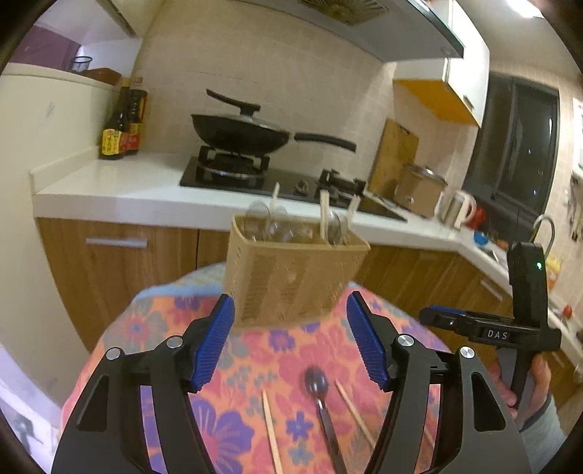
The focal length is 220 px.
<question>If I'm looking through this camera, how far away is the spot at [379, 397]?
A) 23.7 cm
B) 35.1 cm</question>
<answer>A</answer>
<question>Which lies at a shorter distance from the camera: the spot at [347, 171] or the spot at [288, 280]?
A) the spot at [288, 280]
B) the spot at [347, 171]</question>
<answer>A</answer>
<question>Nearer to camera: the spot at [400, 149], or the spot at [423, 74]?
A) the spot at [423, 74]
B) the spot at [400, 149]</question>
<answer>A</answer>
